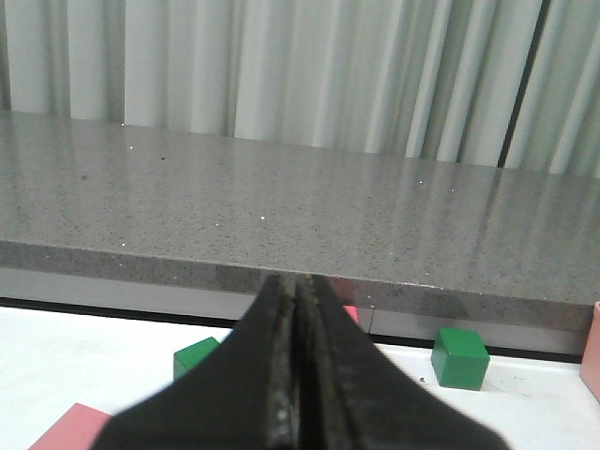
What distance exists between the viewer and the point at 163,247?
58.8cm

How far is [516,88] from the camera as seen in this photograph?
1100 millimetres

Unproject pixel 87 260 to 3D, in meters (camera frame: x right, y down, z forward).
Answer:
(-0.262, 0.069, 0.570)

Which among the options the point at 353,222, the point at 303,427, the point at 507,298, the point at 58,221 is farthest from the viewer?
the point at 353,222

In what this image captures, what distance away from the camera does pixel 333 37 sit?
1.049 metres

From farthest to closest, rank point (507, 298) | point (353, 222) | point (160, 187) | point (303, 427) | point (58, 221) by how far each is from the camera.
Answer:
point (160, 187) > point (353, 222) > point (58, 221) > point (507, 298) > point (303, 427)

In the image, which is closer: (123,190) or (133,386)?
(133,386)

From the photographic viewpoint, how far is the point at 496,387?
1.810 ft

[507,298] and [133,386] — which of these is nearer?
[133,386]

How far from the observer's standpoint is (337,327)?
0.092m

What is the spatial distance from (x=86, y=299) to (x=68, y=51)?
0.753 metres

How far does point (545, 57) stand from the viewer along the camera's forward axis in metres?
1.067

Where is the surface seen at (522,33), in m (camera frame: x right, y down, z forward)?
(0.500, -0.385, 1.046)

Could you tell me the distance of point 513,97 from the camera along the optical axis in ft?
3.635

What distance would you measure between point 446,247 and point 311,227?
0.201 metres

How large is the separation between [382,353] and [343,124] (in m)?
1.117

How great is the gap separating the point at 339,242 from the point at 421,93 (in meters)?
0.605

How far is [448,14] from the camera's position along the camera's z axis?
104.7cm

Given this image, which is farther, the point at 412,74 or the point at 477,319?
the point at 412,74

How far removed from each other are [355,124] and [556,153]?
501mm

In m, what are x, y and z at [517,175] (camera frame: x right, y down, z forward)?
(0.519, -0.068, 1.106)

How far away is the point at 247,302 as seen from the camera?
23.44 inches

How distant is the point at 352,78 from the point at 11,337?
87.9 centimetres
